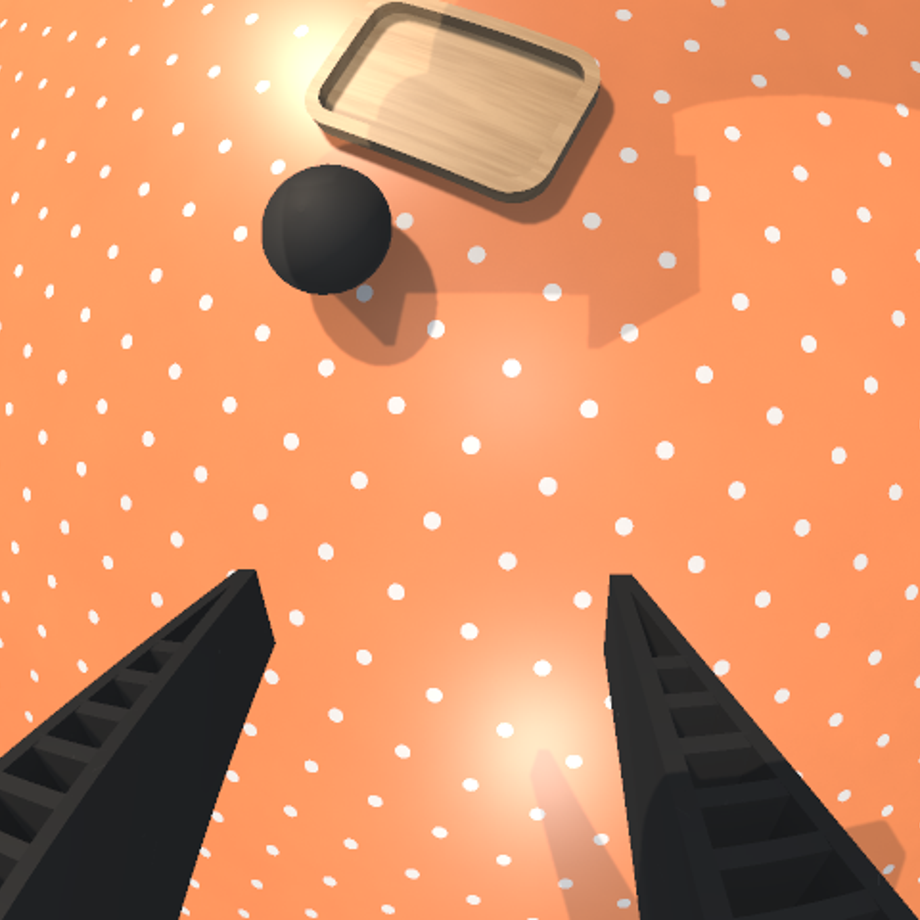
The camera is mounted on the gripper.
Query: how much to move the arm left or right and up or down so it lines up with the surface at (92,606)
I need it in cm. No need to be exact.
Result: left 17 cm; down 8 cm
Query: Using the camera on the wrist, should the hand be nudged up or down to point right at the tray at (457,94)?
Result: up
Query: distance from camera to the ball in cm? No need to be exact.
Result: 16 cm
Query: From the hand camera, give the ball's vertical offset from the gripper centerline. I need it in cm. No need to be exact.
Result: up 6 cm
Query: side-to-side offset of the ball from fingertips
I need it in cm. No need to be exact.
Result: left 4 cm
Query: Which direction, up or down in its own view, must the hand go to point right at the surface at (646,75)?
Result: up
